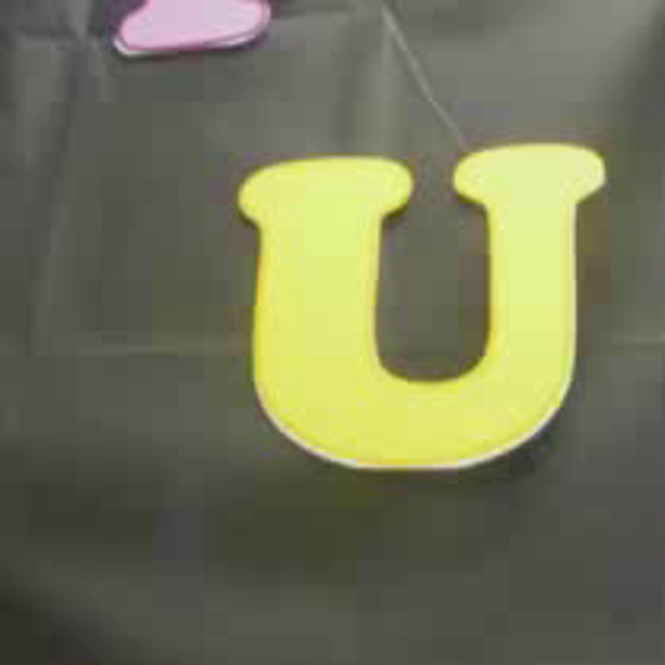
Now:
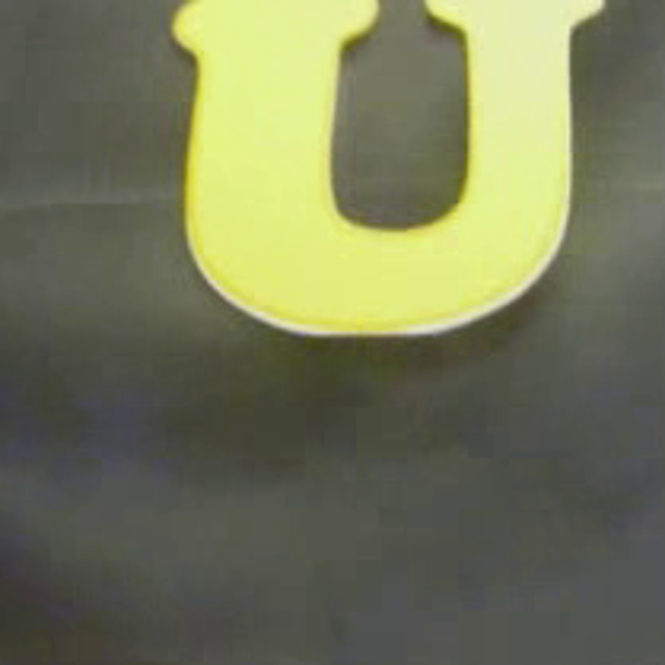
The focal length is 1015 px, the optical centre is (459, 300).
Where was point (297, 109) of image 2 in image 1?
[345, 276]
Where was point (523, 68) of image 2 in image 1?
[536, 240]
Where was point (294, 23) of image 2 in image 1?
[341, 199]
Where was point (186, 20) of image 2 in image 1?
[248, 193]
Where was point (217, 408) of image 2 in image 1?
[277, 519]
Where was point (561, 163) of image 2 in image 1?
[569, 324]
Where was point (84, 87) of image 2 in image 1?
[161, 246]
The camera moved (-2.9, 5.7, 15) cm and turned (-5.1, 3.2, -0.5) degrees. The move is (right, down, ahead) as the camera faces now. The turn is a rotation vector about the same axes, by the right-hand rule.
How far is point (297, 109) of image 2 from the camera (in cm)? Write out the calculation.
Match in image 1: (345, 276)
Lens distortion: too large to triangulate
Estimated depth ≈ 79.4 cm
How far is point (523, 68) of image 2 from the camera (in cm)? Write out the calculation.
Match in image 1: (536, 240)
Lens distortion: too large to triangulate
Estimated depth ≈ 78.5 cm
